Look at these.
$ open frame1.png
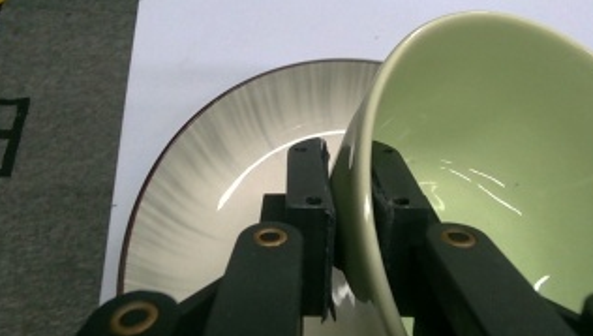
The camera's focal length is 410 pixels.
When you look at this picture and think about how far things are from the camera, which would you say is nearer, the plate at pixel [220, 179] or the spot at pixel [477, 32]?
The spot at pixel [477, 32].
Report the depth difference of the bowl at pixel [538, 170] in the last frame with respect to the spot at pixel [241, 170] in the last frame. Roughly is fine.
-3 centimeters.
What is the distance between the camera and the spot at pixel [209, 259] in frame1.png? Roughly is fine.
15 centimeters.
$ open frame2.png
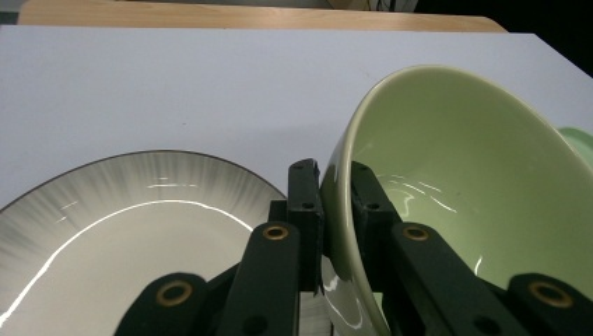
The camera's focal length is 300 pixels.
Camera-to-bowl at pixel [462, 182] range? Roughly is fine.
14 centimeters.
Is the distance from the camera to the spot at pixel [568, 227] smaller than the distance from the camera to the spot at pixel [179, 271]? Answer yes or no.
Yes.
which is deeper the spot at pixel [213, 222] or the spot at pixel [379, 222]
The spot at pixel [213, 222].
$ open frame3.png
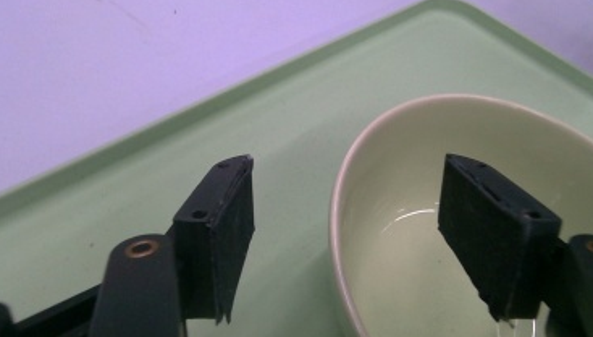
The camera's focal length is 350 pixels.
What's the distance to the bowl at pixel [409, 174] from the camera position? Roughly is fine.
16 centimeters.
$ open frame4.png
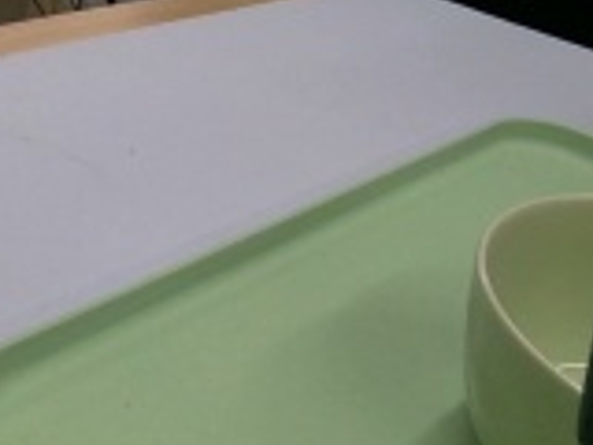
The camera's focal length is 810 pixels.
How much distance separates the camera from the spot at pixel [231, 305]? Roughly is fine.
29 centimeters.
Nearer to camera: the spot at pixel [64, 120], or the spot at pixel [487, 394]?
The spot at pixel [487, 394].
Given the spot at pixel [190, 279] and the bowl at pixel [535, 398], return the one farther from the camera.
The spot at pixel [190, 279].
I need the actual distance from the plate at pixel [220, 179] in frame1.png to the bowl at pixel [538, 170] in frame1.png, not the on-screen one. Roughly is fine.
11 centimeters.
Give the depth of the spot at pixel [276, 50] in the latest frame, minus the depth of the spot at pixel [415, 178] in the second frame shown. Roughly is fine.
39 centimeters.
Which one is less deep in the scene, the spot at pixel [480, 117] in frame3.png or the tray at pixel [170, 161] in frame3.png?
The spot at pixel [480, 117] in frame3.png.
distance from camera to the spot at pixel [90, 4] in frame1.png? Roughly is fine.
109 centimeters.
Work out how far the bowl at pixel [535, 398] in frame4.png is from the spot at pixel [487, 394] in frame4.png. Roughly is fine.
2 centimeters.
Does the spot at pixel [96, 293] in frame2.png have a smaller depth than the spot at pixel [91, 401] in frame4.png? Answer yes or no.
Yes.
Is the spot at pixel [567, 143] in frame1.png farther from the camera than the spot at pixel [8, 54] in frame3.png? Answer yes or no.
No.
